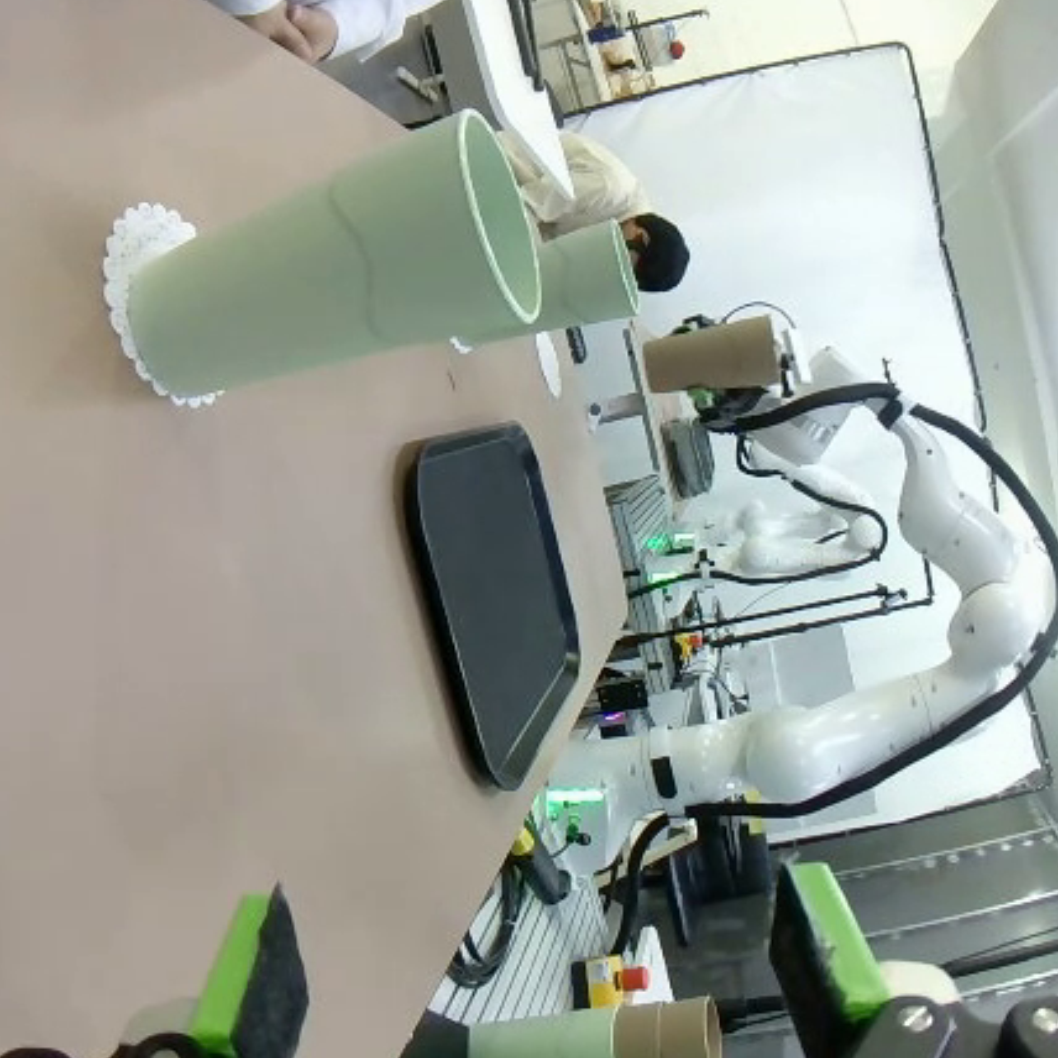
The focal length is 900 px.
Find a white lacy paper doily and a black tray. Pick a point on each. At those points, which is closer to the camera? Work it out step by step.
White lacy paper doily: pixel (149, 228), depth ≈ 35.3 cm
Black tray: pixel (478, 517), depth ≈ 75.2 cm
Depths: 35.3 < 75.2
Closer: white lacy paper doily
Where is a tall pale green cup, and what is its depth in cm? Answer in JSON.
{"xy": [406, 250], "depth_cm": 28.8}
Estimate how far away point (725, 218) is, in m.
3.306
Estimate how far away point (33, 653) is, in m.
0.256
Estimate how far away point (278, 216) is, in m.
0.307
